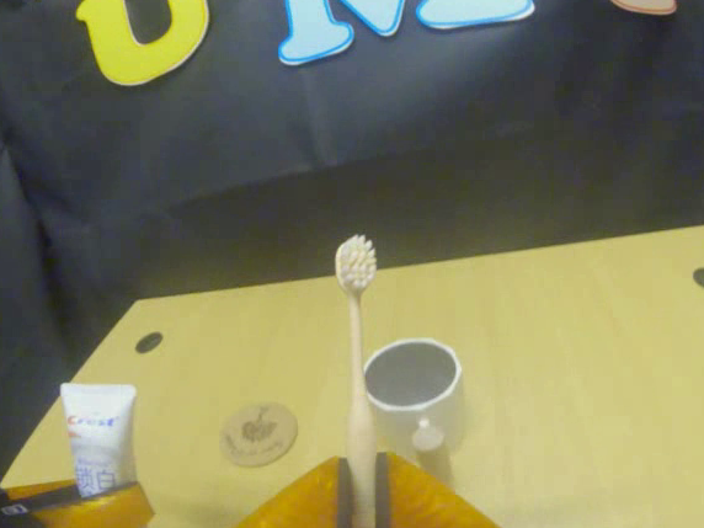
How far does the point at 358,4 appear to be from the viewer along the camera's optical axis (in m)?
0.439

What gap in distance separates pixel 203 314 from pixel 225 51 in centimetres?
50.3

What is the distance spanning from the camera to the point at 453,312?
0.498 metres

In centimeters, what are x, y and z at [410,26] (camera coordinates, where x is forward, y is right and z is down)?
(43.9, 7.6, -36.3)

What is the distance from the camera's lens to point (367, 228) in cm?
60.7

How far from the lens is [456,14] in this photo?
414 millimetres

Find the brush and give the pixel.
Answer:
(358,355)

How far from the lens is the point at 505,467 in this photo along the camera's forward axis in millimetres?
281

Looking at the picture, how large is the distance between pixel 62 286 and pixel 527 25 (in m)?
1.134

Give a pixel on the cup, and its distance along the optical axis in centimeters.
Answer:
[414, 385], 34.7 centimeters

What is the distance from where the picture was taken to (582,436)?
0.279 m

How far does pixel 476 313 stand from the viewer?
482mm

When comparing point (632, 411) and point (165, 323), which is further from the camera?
point (165, 323)

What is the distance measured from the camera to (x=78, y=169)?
68.1 cm

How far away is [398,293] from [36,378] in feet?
2.863

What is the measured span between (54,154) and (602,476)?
3.600 feet

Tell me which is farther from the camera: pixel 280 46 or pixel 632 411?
pixel 280 46

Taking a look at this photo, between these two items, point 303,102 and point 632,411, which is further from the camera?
point 303,102

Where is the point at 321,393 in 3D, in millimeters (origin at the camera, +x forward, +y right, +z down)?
(426, -35, 165)
